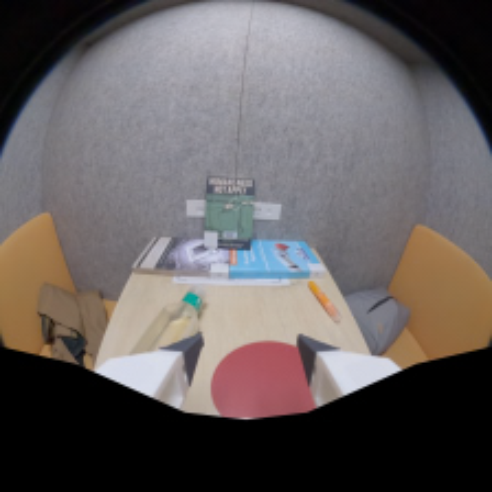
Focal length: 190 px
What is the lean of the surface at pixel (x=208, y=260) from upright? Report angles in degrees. 89 degrees.
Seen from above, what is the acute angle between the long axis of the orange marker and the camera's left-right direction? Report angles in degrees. 74 degrees.
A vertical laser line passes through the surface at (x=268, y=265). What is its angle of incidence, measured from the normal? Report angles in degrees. 2 degrees.
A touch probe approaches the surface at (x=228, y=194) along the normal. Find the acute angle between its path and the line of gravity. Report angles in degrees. 73 degrees.
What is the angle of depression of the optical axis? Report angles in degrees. 26 degrees.
